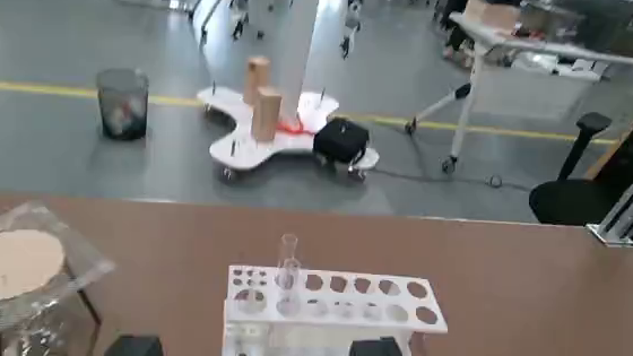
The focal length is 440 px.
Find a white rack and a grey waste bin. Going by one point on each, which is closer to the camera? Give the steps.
White rack: pixel (341, 306), depth ≈ 43.4 cm
Grey waste bin: pixel (122, 88), depth ≈ 214.9 cm
Comparison: 43.4 < 214.9
Closer to the camera: white rack
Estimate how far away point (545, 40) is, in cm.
221.6
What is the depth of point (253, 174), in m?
2.126
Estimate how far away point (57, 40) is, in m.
3.036
